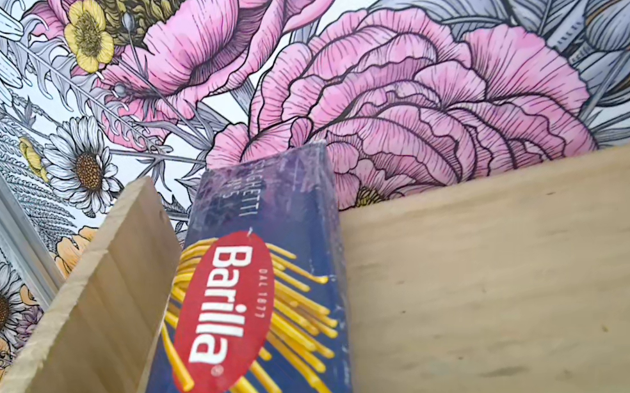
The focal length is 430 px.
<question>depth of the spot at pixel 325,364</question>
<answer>11.6 centimetres.</answer>
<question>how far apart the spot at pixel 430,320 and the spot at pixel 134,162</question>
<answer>41.3 centimetres.</answer>
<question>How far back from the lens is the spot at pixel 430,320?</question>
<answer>17.6 centimetres.</answer>
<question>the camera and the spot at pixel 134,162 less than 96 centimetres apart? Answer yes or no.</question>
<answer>Yes.</answer>
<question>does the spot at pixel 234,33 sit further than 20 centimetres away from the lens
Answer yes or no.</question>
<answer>Yes.</answer>
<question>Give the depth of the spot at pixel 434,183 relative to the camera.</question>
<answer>44.8 centimetres.</answer>
